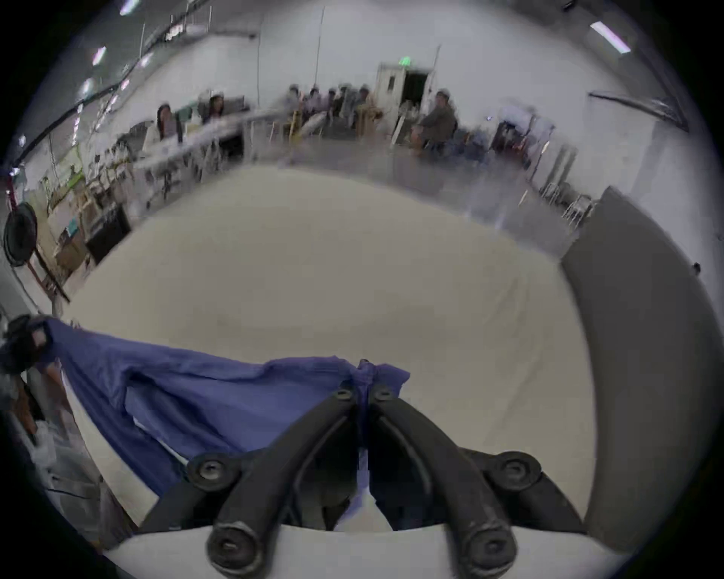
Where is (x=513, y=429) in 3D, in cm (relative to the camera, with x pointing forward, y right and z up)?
(32.4, 33.0, -30.7)

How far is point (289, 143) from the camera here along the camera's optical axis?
3.46m

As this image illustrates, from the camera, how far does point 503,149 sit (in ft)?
15.45

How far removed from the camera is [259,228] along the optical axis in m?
0.66

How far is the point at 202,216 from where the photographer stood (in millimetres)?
695

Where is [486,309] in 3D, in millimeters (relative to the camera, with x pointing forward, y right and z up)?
(539, 351, -57)

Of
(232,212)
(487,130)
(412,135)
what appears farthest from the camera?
(487,130)

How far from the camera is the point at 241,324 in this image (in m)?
0.43

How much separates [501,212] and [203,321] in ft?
10.90

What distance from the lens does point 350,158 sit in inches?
114.29

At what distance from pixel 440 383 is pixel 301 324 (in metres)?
0.32

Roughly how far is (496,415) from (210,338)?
0.65 meters

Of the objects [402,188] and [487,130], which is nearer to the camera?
[402,188]

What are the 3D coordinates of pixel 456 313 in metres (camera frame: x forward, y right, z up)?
(0.521, 0.245, -0.062)

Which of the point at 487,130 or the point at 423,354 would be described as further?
the point at 487,130

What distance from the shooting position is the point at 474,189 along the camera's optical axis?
2.88 meters

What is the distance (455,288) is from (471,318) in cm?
10.2

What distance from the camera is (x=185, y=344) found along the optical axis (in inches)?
14.64

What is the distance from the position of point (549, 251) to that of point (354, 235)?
2824mm

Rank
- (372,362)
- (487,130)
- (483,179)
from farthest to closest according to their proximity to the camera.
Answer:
(487,130)
(483,179)
(372,362)

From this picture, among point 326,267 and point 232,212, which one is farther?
point 232,212

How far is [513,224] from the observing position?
90.71 inches

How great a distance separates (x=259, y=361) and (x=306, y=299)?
18.2 centimetres
